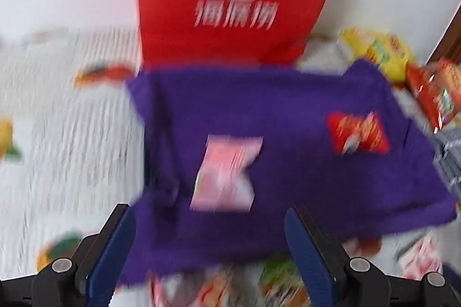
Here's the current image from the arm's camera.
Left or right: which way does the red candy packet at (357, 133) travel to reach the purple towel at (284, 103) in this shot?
left
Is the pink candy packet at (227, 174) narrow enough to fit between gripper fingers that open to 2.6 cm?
no
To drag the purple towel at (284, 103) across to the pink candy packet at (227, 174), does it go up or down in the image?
down
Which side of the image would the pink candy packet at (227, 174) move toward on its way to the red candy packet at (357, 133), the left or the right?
right
